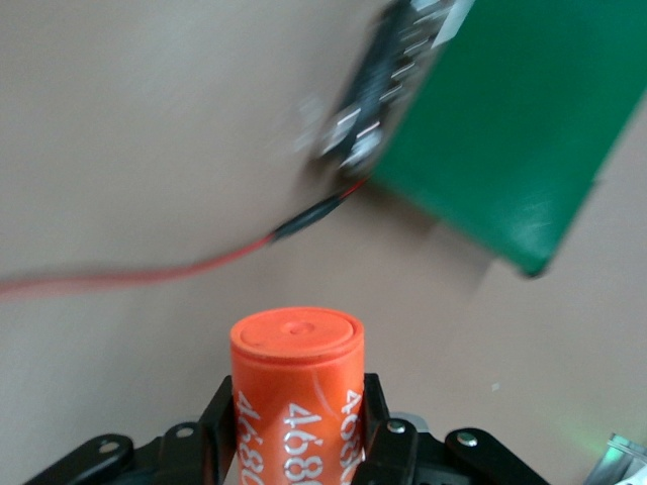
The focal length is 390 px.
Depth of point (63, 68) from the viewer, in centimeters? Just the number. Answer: 21.9
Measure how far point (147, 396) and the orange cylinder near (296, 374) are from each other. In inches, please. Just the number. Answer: 8.4
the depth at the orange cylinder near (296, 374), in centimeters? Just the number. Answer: 11.3
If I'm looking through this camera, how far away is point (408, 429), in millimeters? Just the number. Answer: 114
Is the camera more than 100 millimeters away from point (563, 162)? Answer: yes
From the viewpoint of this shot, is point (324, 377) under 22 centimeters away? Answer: yes
